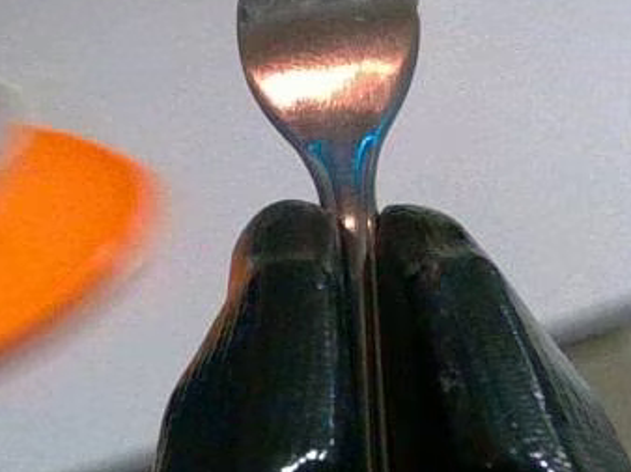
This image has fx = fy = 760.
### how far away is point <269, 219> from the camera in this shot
Roughly 9.9 cm.

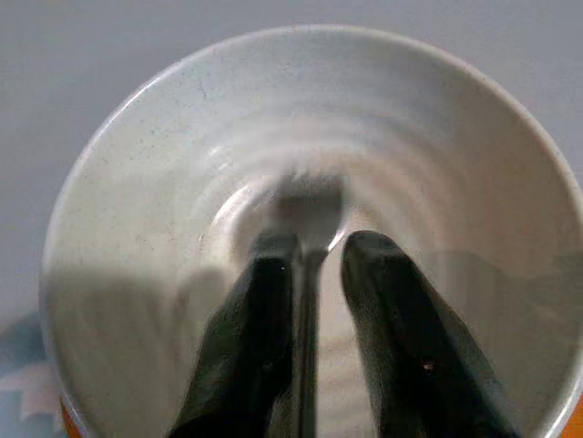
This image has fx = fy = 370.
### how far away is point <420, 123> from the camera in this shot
Roughly 13.1 cm.

